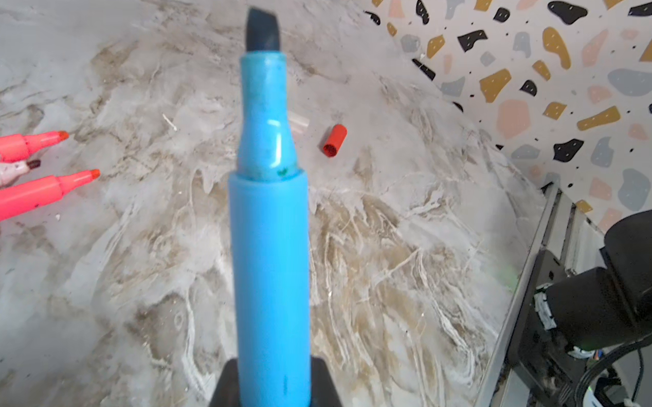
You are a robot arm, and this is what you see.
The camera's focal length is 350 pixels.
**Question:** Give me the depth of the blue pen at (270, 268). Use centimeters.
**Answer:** 6.2 cm or so.

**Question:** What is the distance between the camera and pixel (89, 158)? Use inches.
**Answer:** Pixel (89, 158) sits about 8.5 in away.

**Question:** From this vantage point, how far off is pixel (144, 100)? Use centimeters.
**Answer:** Close to 26.4 cm.

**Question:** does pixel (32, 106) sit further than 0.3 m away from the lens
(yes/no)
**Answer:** No.

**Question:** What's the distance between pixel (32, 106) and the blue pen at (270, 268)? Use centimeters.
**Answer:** Just about 25.2 cm.

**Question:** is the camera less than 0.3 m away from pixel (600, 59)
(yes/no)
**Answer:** No.

